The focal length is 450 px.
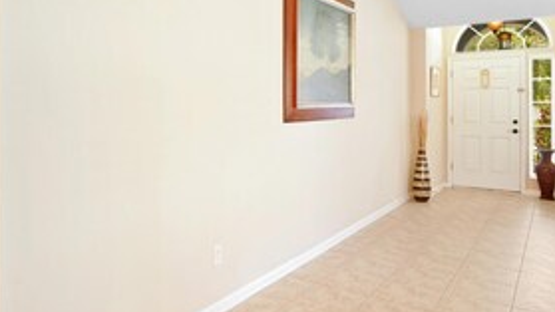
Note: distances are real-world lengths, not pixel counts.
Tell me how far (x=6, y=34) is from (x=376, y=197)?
4267mm

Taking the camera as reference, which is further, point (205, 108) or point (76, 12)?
point (205, 108)

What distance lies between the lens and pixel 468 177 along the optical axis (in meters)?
7.34

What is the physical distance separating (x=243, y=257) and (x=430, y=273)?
58.8 inches

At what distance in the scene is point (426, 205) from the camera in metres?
5.95

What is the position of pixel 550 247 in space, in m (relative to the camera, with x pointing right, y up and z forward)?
(2.31, -0.76, 4.41)

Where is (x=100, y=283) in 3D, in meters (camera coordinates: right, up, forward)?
(-0.82, -0.57, 1.99)

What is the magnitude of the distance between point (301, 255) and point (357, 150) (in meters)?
1.39

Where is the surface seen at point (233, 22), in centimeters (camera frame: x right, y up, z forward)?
(-30, 84, 274)

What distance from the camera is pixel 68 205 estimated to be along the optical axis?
1808 mm

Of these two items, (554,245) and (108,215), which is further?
(554,245)

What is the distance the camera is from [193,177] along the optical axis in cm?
249

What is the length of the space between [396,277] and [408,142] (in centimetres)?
305

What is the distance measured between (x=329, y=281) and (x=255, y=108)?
53.5 inches

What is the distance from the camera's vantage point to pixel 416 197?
244 inches

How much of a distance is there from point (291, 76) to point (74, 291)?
6.83ft

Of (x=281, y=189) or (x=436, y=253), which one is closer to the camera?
(x=281, y=189)

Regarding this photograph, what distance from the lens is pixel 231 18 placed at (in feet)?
8.91

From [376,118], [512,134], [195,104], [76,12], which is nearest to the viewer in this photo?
[76,12]

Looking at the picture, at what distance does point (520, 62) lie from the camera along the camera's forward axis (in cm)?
680

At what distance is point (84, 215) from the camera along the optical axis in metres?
1.88

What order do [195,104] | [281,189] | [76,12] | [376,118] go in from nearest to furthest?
1. [76,12]
2. [195,104]
3. [281,189]
4. [376,118]

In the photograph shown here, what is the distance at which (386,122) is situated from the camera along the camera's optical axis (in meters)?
5.39
